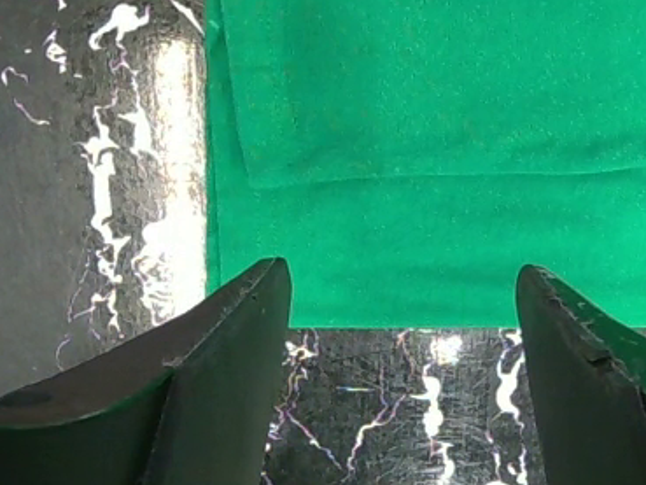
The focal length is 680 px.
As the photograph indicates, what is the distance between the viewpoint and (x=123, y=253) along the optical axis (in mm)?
269

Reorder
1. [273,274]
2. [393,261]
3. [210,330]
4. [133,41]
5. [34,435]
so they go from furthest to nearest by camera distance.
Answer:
[393,261] → [133,41] → [273,274] → [210,330] → [34,435]

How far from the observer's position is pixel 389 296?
272 millimetres

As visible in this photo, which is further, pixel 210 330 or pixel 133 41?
pixel 133 41

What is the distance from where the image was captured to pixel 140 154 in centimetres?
25.7

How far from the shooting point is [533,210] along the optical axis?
0.861 ft

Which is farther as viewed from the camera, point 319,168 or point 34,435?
point 319,168

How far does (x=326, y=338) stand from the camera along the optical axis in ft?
0.928

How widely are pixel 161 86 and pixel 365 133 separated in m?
0.074

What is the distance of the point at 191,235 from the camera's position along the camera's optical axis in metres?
0.267

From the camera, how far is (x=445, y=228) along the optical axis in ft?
0.865

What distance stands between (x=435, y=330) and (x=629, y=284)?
84mm

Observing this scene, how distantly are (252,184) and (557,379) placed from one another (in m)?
0.163

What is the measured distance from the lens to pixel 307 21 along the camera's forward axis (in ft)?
0.786

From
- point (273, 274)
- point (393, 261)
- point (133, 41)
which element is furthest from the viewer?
point (393, 261)

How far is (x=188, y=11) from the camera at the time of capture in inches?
9.47

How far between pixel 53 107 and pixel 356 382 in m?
0.157

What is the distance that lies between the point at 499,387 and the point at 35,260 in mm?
192

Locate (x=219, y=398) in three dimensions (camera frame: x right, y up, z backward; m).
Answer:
(-0.014, -0.021, -0.099)

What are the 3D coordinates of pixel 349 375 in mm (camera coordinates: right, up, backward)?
(12, -55, -288)

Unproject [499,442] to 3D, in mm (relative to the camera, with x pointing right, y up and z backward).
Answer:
(79, -88, -301)

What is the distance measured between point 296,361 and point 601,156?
147 millimetres

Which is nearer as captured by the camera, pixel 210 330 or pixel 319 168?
pixel 210 330
